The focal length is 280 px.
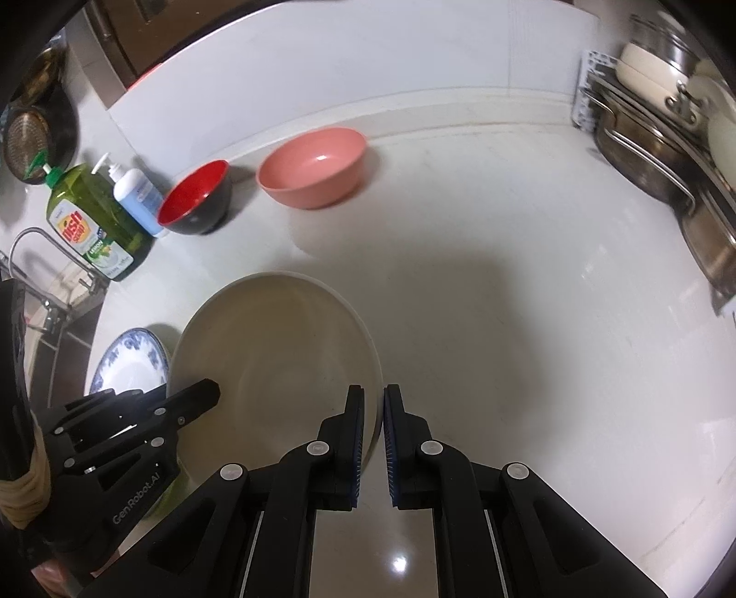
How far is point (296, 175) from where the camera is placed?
0.968 feet

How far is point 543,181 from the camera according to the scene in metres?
0.253

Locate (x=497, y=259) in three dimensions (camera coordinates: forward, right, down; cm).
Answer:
(21.9, 10.5, -4.9)

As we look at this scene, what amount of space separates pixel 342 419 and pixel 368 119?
368 millimetres

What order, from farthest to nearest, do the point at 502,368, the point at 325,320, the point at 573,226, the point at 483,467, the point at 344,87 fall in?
the point at 344,87
the point at 573,226
the point at 502,368
the point at 325,320
the point at 483,467

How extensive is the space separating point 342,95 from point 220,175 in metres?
0.188

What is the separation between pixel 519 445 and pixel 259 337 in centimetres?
17.6

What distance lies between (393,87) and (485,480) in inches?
15.94

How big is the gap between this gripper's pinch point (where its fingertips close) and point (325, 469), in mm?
60

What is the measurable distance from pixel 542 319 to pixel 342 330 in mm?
154

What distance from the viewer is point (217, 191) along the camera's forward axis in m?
0.260

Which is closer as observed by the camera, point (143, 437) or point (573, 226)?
point (143, 437)

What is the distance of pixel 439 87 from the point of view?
0.920ft

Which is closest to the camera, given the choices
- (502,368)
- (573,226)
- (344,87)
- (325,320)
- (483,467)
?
(483,467)

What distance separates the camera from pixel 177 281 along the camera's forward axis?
287mm

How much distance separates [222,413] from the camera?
0.139 metres

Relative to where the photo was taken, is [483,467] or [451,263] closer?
[483,467]

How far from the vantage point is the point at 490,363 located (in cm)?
18.4

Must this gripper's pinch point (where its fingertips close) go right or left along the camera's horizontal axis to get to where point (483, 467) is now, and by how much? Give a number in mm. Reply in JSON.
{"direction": "right", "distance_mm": 31}

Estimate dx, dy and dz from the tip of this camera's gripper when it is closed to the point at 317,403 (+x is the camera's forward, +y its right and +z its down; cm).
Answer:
(2.0, -3.1, 1.1)

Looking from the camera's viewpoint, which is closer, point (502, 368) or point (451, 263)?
point (502, 368)

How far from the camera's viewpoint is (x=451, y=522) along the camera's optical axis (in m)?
0.048

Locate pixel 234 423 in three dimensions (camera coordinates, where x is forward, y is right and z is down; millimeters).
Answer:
(141, -79, 61)

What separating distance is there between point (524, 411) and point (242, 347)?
0.601 ft

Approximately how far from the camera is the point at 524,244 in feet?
0.725

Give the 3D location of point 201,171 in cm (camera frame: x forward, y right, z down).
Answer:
(29.7, -23.3, -19.8)

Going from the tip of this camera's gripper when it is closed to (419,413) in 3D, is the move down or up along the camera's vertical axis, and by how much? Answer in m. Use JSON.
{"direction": "down", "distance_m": 0.027}
